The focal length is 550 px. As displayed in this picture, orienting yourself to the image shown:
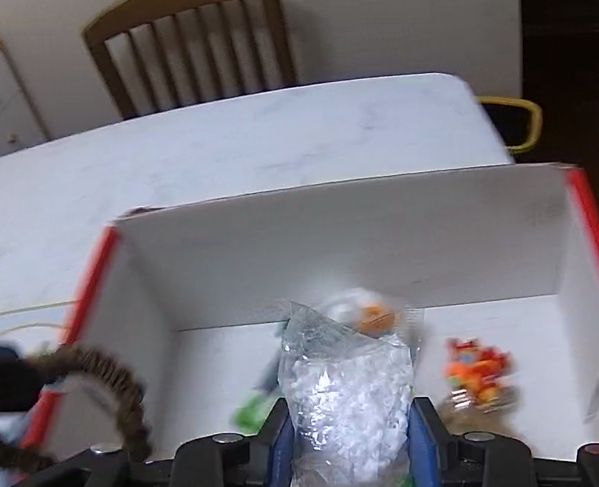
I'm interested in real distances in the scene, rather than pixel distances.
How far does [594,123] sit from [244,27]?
1217mm

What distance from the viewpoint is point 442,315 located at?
1.155 ft

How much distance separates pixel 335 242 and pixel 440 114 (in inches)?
10.31

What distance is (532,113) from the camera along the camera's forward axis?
1.232m

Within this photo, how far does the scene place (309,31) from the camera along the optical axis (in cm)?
125.8

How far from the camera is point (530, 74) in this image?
1941 mm

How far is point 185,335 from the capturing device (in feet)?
1.296

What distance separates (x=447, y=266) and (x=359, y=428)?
218mm

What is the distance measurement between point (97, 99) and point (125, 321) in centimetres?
121.0

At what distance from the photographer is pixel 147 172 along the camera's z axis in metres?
0.574

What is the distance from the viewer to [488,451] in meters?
0.090

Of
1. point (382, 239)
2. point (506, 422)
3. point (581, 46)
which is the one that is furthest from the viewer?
point (581, 46)

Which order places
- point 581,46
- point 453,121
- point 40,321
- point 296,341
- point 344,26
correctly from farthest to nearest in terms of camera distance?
point 581,46 > point 344,26 > point 453,121 > point 40,321 > point 296,341

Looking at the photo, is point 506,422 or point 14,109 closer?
point 506,422

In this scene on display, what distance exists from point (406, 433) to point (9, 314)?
0.457m

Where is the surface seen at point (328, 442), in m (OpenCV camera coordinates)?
(0.007, 0.050, 0.132)

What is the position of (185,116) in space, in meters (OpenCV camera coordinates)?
(-0.138, -0.152, 0.642)

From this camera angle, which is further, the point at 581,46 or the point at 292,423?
the point at 581,46

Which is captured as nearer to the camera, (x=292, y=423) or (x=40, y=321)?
(x=292, y=423)

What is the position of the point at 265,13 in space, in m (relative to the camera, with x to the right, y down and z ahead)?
(-0.078, -0.479, 1.085)

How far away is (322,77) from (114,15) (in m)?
0.533

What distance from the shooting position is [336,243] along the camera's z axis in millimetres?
330

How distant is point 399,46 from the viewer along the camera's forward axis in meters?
1.276
